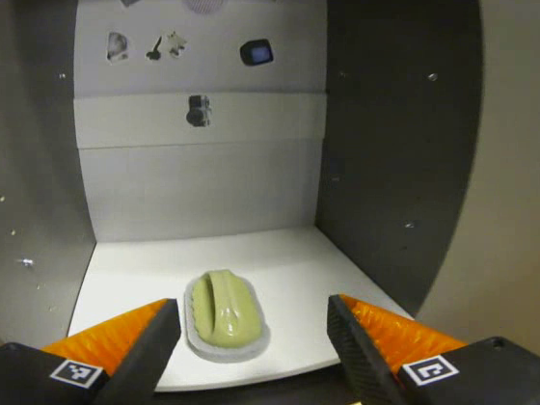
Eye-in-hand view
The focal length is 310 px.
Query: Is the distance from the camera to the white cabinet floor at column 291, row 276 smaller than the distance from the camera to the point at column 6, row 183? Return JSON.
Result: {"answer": false}
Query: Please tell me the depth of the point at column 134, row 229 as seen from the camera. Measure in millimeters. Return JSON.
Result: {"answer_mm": 425}
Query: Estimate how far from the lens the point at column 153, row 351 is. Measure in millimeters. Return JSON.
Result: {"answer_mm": 111}
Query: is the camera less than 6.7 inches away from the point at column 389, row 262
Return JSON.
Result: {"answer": false}
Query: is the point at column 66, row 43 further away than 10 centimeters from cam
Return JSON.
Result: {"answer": true}
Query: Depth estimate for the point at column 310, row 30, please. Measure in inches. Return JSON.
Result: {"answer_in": 14.8}
